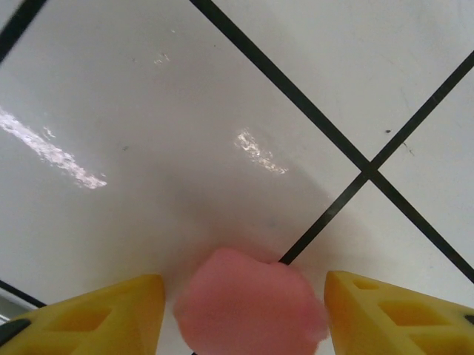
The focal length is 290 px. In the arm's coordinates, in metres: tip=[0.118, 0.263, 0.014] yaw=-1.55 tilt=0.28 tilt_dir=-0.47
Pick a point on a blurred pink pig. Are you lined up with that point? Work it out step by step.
Blurred pink pig: at (248, 307)
Going straight down, the gripper lands at: (243, 288)
Error right in the picture ~ 0.000 m
Error up in the picture ~ 0.000 m
Picture right, in the arm's axes = (cos(yaw), sin(yaw)) = (cos(-1.55), sin(-1.55)) = (0.021, -1.000)
Picture up, in the arm's axes = (-sin(yaw), cos(yaw)) = (1.000, 0.021)
Move = error right * picture right + error up * picture up = 0.000 * (0.021, -1.000) + 0.000 * (1.000, 0.021) = (0.000, 0.000) m
Target = tip + move = (0.118, 0.263) + (0.000, 0.000) = (0.118, 0.263) m
Distance to move = sqrt(0.000**2 + 0.000**2) = 0.000 m
Lined up (within 0.02 m)? 0.000 < 0.02, so yes
